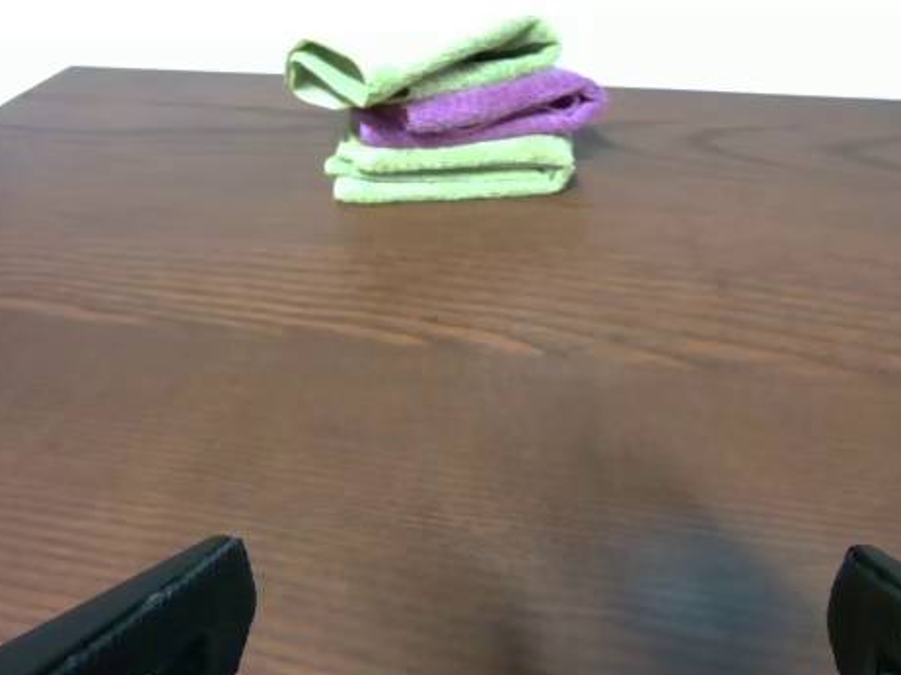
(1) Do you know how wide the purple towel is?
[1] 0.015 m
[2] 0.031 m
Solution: [2] 0.031 m
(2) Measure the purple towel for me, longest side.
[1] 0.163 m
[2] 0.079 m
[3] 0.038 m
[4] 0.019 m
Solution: [1] 0.163 m
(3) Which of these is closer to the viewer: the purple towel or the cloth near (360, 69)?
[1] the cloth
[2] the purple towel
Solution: [1] the cloth
